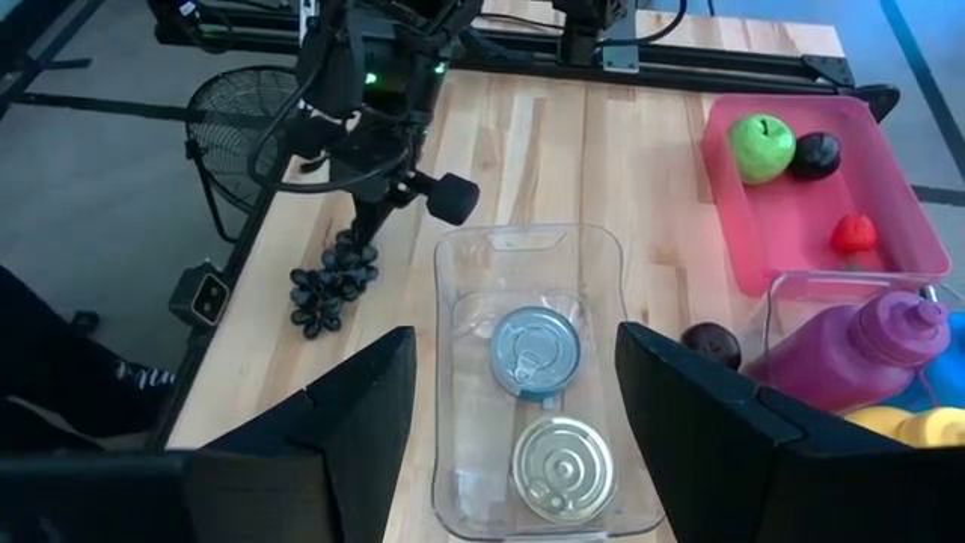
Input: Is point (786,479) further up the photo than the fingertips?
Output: No.
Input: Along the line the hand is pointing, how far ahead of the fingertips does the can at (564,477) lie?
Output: Approximately 216 mm.
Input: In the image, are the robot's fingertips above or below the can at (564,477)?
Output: Above.
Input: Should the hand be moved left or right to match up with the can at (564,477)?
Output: Right.
